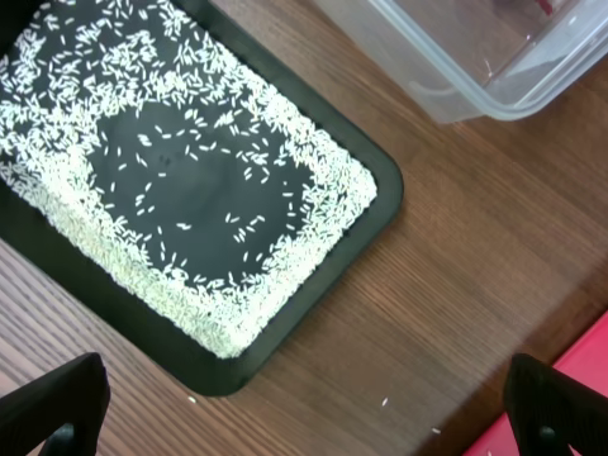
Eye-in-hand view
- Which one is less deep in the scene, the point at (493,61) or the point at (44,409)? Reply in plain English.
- Comparing the point at (493,61) and the point at (44,409), the smaller distance from the camera belongs to the point at (44,409).
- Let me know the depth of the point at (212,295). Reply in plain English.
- The picture puts the point at (212,295) at a depth of 0.284 meters.
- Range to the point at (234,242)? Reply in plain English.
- From where the picture was taken, the point at (234,242) is about 0.280 meters away.
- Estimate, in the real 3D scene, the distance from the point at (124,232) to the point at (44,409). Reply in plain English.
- The straight-line distance between the point at (124,232) and the point at (44,409) is 0.222 meters.
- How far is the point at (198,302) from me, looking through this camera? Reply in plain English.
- From where the picture was taken, the point at (198,302) is about 0.285 meters away.
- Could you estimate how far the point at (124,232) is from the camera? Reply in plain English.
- The point at (124,232) sits 0.281 meters from the camera.
